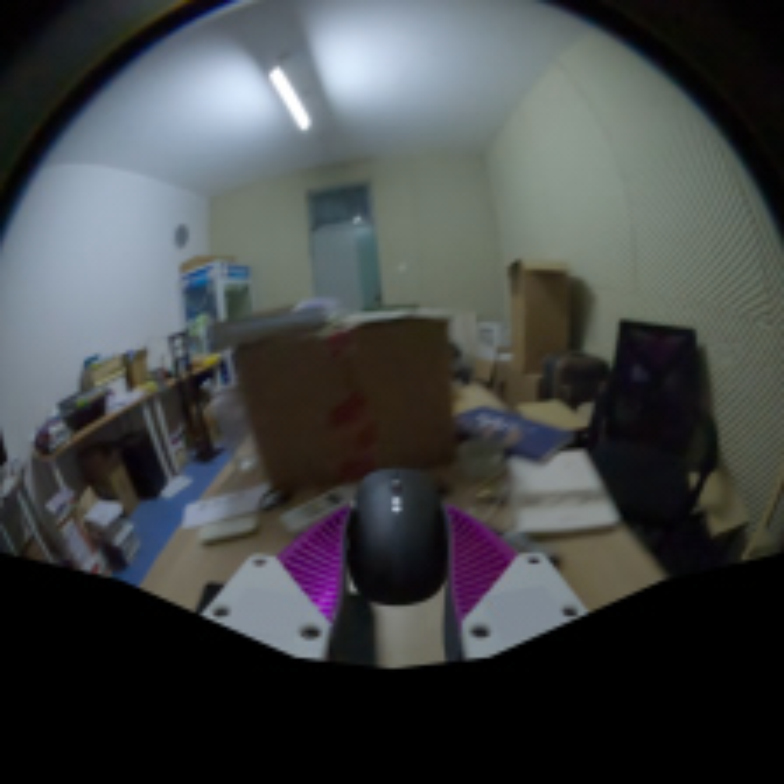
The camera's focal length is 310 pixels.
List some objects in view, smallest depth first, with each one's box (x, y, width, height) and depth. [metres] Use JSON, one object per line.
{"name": "wooden desk", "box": [140, 466, 525, 202], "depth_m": 0.288}
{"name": "white book", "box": [508, 448, 112, 84], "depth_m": 0.449}
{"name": "white paper", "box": [182, 483, 88, 45], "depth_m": 0.518}
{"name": "brown cardboard box", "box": [234, 318, 221, 172], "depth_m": 0.554}
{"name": "blue book", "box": [455, 410, 119, 52], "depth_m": 0.651}
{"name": "wooden desk", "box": [32, 388, 146, 102], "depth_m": 1.840}
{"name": "brown cardboard box", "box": [126, 350, 21, 38], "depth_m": 1.854}
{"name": "brown cardboard box", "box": [508, 259, 62, 115], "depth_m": 1.868}
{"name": "brown cardboard box", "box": [490, 354, 52, 52], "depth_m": 2.331}

